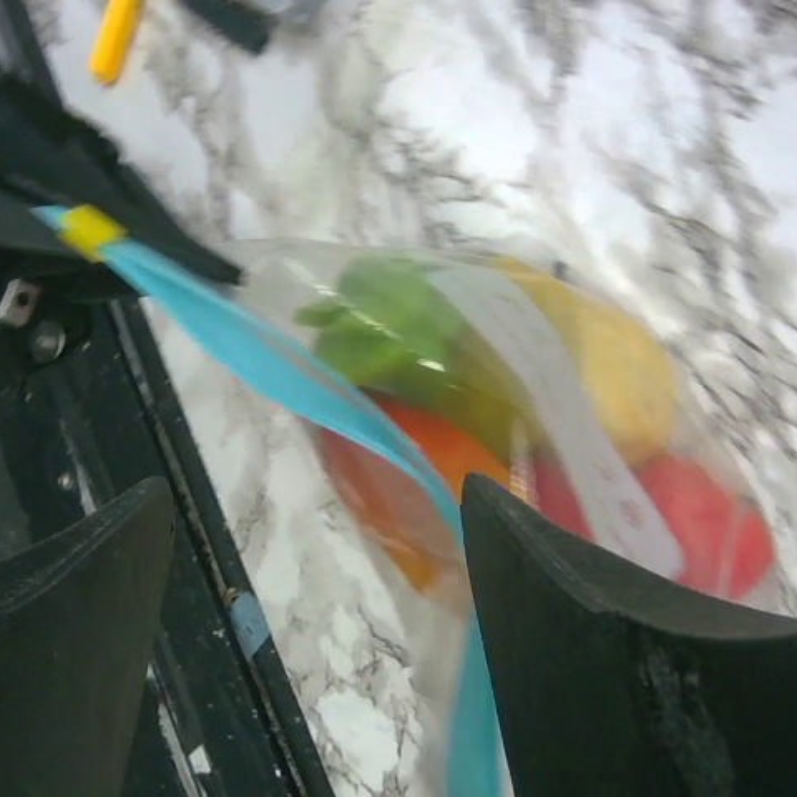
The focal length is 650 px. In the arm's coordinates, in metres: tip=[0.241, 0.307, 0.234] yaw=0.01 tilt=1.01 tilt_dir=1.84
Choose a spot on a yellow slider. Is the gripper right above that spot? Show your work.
Yellow slider: at (117, 40)
Spot straight below the gripper: (481, 469)
Error right in the image ≈ -0.239 m
Error up in the image ≈ 0.296 m
Image right, in the arm's axes = (cos(yaw), sin(yaw)) = (cos(0.01), sin(0.01)) = (1.000, 0.010)
Image up, in the arm's axes = (-sin(yaw), cos(yaw)) = (-0.010, 1.000)
Move = error right × image right + error up × image up = -0.239 × (1.000, 0.010) + 0.296 × (-0.010, 1.000) = (-0.242, 0.294) m
New position = tip + move = (0.241, 0.307) + (-0.242, 0.294) = (-0.001, 0.601) m
Distance to move = √((-0.242)² + 0.294²) = 0.381 m
Lined up (within 0.02 m)? 0.381 ≥ 0.02, so no
